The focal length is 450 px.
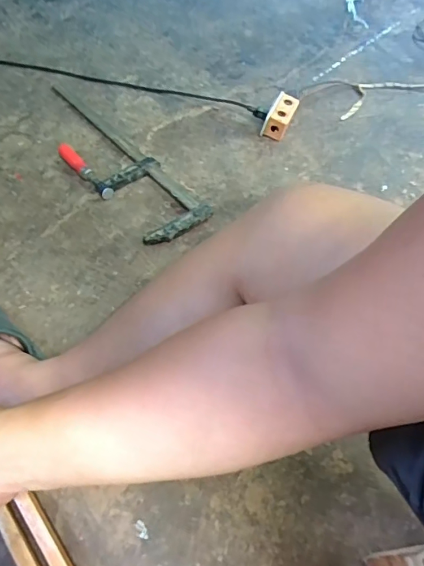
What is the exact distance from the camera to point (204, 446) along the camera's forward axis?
315 mm

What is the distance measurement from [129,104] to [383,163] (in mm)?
621

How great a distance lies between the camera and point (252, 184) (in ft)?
3.204

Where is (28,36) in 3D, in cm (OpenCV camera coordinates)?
(-52.9, -71.1, 131.0)

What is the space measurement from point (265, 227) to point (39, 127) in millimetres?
833

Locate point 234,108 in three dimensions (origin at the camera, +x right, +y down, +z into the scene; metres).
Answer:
(0.055, -0.418, 1.091)

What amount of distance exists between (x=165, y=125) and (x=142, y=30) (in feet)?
1.423

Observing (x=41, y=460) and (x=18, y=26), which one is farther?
(x=18, y=26)

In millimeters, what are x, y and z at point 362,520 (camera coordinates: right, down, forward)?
(208, 327, 627)

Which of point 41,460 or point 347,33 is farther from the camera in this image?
point 347,33

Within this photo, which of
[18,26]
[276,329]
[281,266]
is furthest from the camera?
[18,26]

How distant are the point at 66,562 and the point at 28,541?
5.5 centimetres

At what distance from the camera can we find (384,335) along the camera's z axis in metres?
0.228

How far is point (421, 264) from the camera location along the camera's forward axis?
207 millimetres

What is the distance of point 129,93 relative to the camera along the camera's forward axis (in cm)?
115.5

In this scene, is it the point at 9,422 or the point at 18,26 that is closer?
the point at 9,422

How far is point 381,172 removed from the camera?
1.006 m

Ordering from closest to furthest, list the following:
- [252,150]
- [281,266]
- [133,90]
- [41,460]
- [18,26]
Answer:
[41,460] < [281,266] < [252,150] < [133,90] < [18,26]

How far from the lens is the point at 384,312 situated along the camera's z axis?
0.223m

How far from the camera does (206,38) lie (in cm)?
133.9

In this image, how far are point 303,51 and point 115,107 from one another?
0.578m

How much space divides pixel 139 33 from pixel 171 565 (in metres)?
1.303

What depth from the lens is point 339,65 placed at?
48.49 inches
